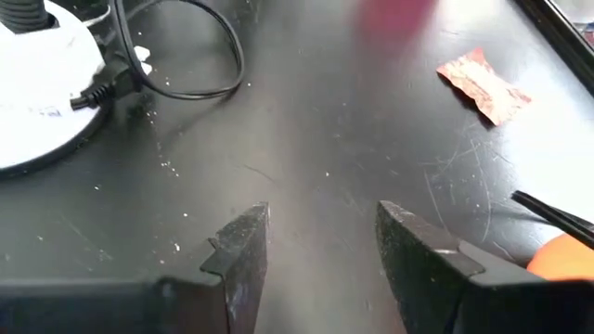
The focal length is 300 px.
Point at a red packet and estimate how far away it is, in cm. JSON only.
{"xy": [469, 72], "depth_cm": 32.5}
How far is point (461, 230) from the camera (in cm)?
22.8
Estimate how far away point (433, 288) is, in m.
0.071
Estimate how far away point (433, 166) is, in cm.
25.2
